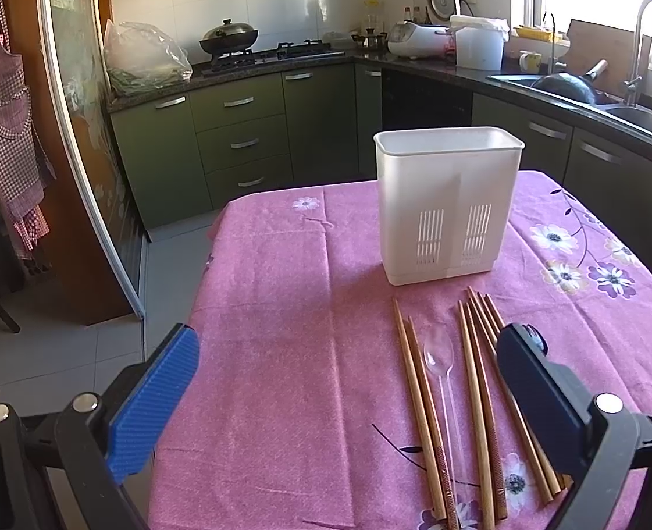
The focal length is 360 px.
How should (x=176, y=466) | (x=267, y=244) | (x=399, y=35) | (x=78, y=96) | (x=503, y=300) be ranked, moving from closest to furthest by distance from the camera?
(x=176, y=466), (x=503, y=300), (x=267, y=244), (x=78, y=96), (x=399, y=35)

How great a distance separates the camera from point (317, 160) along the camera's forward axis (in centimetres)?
192.9

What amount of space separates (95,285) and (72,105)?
2.305 ft

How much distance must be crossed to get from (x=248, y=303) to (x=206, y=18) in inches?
80.69

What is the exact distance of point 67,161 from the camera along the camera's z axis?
0.922m

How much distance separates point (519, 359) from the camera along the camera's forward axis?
9.2 cm

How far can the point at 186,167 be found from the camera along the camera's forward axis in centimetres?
166.3

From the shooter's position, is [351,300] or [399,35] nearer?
[351,300]

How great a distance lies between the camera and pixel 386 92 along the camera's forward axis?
1489 mm

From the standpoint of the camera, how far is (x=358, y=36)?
177.4 centimetres

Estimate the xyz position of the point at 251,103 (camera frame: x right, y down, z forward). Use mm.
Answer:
(-373, -779, 1593)

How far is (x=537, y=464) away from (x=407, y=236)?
24.6 centimetres

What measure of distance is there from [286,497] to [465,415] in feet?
0.506

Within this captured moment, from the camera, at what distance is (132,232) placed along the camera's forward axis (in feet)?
5.148

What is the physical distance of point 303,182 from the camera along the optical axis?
78.11 inches

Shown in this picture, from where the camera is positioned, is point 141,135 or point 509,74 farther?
point 141,135

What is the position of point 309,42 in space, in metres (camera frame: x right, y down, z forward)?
(-0.114, -1.318, 1.841)

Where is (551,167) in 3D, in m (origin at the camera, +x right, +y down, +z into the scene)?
(0.625, -0.258, 0.825)

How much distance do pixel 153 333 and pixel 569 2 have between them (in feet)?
7.506

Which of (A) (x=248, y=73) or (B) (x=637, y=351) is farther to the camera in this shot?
(A) (x=248, y=73)

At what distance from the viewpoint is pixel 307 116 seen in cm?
174.8

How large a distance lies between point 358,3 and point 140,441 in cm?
257.7

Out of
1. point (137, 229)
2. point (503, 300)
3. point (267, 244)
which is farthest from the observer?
point (137, 229)
